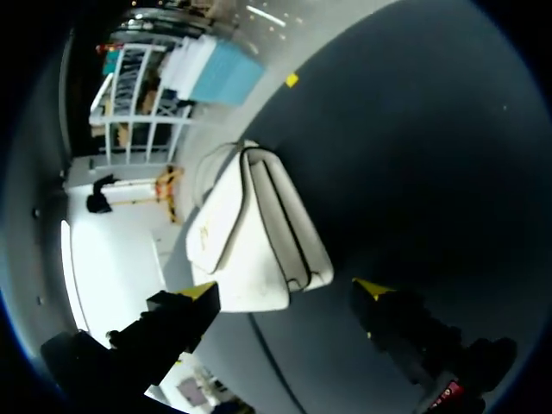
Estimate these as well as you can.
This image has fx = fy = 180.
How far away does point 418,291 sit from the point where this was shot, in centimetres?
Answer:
Point 418,291 sits about 10.0 centimetres away.
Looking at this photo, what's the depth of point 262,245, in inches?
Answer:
4.8 inches, roughly.
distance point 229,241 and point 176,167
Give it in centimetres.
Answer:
Close to 364.7 centimetres.
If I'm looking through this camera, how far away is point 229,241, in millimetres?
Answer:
Point 229,241 sits about 153 millimetres away.
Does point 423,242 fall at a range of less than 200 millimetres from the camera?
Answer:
yes
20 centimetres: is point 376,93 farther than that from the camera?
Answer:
no
